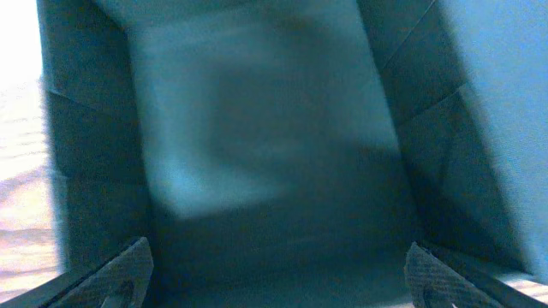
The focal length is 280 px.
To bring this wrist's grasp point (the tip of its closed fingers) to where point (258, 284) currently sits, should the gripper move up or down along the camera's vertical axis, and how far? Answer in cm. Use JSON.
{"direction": "down", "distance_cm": 4.9}

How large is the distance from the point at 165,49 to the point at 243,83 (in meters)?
0.068

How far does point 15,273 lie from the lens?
0.637 ft

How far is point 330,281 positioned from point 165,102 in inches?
6.55

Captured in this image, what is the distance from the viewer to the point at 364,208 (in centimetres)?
18.4

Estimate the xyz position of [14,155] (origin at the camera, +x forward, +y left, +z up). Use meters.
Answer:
(0.208, 0.198, -0.001)

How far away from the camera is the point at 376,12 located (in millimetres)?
186

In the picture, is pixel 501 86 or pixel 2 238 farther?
pixel 2 238

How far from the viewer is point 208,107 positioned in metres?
0.204

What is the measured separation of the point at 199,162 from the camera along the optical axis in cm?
19.8

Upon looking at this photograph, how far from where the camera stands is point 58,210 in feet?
0.426

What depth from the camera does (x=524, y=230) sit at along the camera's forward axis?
0.115 meters

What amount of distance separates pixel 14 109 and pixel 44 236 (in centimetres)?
10.3

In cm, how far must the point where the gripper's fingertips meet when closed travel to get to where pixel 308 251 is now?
9.6

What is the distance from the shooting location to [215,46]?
0.690 feet

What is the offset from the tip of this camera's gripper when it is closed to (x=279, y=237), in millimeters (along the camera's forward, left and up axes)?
(91, -3, -22)

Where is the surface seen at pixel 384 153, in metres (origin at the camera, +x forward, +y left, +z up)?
(0.188, -0.073, 0.001)

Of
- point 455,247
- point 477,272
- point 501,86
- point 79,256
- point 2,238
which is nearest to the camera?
point 477,272

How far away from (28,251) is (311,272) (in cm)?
20.0

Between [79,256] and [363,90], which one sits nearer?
[79,256]

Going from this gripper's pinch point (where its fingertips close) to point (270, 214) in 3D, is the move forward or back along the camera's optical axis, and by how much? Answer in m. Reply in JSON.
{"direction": "forward", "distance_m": 0.094}

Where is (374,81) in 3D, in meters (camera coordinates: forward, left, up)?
(0.198, -0.070, 0.052)

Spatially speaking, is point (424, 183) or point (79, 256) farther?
point (424, 183)

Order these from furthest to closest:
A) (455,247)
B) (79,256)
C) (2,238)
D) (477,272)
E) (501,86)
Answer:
(2,238) > (501,86) > (455,247) > (79,256) > (477,272)

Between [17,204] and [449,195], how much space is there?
29.0 centimetres

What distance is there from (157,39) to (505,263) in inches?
10.07

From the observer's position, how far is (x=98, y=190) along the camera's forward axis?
0.154 metres
